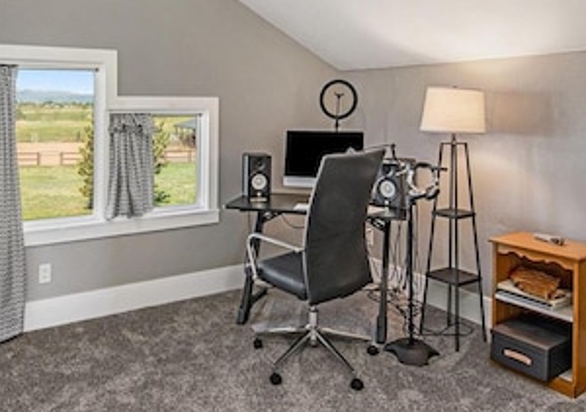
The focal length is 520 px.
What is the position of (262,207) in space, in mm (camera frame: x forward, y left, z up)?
(3292, 208, 6)

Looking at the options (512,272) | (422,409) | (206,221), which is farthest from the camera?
(206,221)

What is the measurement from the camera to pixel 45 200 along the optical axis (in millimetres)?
3126

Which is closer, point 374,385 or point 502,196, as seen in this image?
point 374,385

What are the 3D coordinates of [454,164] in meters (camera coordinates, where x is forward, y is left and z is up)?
(3.46, -0.99, 0.29)

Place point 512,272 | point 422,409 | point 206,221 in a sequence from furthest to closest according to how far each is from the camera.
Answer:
point 206,221, point 512,272, point 422,409

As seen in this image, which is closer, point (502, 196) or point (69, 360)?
point (69, 360)

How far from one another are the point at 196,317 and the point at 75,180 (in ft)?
3.85

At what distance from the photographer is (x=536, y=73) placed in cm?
311

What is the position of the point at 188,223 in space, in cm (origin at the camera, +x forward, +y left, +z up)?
(366, 75, -11)

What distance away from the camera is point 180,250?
144 inches

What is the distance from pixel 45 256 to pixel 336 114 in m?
2.41

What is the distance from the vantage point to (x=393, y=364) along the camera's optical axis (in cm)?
296

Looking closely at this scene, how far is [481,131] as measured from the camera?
3.09 metres

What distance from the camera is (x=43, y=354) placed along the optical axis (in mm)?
2814

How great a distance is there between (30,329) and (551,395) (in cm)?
276

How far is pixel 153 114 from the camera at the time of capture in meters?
3.39

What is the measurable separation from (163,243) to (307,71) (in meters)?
1.75

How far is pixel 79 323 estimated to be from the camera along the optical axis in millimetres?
3218

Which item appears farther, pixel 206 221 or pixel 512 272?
pixel 206 221

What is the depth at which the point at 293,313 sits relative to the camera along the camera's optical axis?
3.57m

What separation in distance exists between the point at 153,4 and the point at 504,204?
8.39ft

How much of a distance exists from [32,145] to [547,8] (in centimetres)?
295
